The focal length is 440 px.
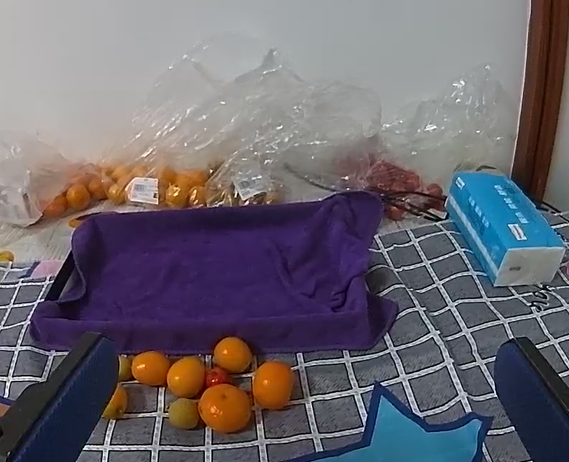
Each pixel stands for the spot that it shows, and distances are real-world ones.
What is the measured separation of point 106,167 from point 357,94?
41.8 cm

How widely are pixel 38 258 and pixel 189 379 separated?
331 mm

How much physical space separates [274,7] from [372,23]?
15.1 centimetres

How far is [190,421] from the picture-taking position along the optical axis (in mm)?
327

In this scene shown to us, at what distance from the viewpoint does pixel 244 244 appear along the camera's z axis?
546 mm

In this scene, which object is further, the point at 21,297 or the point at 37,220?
the point at 37,220

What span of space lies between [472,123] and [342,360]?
1.341 ft

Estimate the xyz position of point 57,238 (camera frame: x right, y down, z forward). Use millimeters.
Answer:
(-327, 13, 579)

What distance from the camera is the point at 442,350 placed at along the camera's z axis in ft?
1.201

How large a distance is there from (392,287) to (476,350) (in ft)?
0.382

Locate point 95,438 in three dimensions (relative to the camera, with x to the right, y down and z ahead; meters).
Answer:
(-0.159, 0.174, 0.317)

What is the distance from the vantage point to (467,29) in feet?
2.028

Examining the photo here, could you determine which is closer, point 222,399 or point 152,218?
point 222,399

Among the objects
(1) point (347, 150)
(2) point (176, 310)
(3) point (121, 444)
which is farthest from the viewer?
(1) point (347, 150)

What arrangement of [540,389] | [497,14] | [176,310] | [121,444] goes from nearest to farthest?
[540,389] → [121,444] → [176,310] → [497,14]

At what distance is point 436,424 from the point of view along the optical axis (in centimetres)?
31.8

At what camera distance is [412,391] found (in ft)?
1.142

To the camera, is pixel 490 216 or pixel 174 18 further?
pixel 174 18

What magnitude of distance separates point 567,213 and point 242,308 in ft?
1.618

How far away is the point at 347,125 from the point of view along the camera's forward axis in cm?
52.6

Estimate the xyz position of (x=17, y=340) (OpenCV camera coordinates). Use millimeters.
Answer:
(-286, 120, 403)

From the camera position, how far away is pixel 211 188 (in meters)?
0.628

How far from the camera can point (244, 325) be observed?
390 mm
